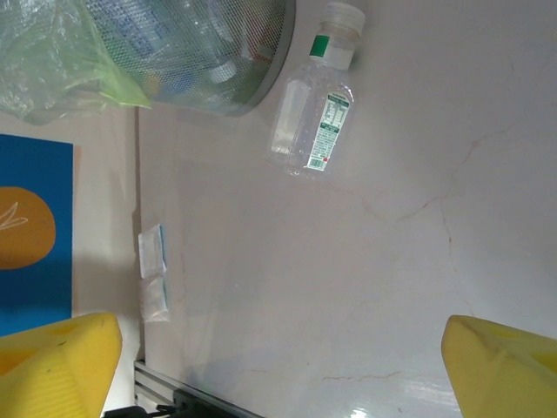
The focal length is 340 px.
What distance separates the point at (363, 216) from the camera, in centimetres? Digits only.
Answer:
32.8
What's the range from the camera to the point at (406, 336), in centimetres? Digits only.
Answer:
29.0
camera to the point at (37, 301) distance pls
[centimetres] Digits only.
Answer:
66.6
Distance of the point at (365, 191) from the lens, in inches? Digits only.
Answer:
12.9
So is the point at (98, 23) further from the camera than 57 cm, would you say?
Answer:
No.
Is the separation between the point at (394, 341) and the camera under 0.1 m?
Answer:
No.
